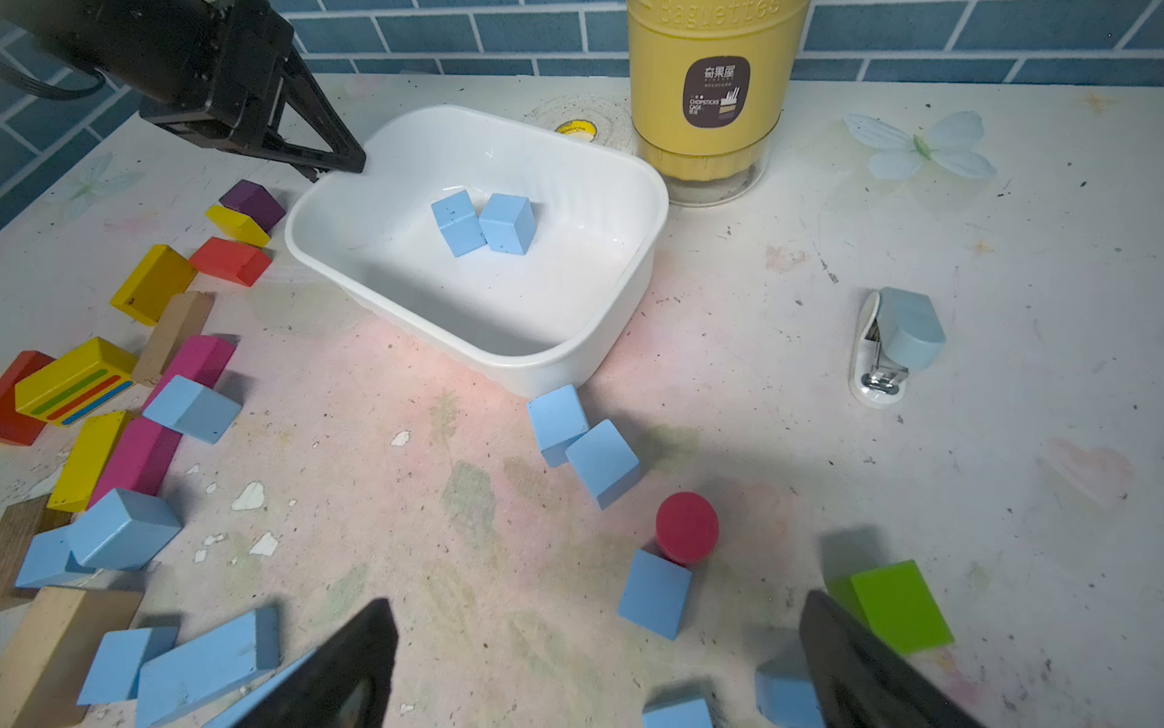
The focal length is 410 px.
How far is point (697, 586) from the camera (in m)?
0.21
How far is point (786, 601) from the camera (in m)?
0.20
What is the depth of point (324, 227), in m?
0.30
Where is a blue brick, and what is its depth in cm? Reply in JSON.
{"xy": [604, 461], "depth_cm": 21.7}
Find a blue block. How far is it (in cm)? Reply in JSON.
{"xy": [232, 656], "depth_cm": 21.0}
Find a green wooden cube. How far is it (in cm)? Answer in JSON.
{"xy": [887, 597], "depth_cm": 17.5}
